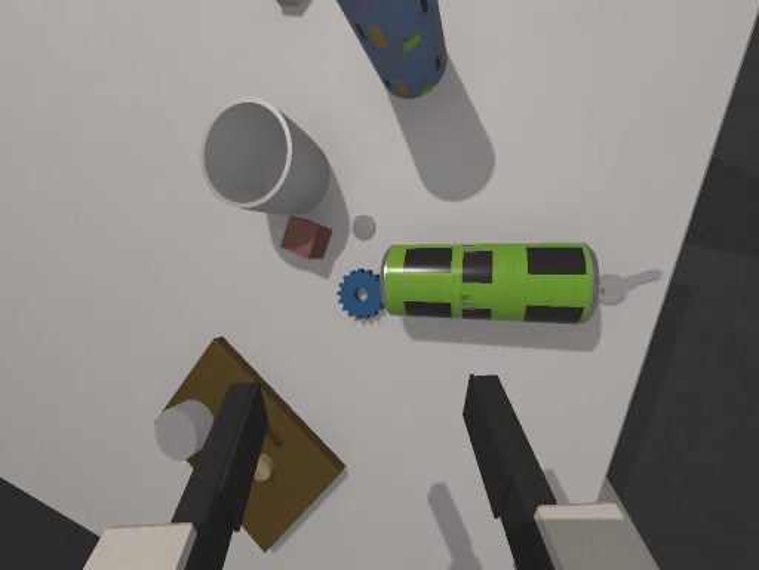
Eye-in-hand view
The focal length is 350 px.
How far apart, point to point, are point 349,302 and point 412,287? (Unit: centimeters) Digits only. 7.8
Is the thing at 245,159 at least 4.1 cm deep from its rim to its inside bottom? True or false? True.
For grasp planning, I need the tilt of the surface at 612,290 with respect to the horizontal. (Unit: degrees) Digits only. 1
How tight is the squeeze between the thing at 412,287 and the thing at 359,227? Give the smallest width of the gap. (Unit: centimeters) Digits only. 3.0
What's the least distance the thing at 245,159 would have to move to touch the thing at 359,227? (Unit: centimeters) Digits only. 3.5
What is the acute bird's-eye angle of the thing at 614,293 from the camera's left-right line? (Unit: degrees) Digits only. 30
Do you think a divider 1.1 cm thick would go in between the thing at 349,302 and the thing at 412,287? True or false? False.
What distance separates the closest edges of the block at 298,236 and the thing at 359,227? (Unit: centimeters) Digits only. 1.8
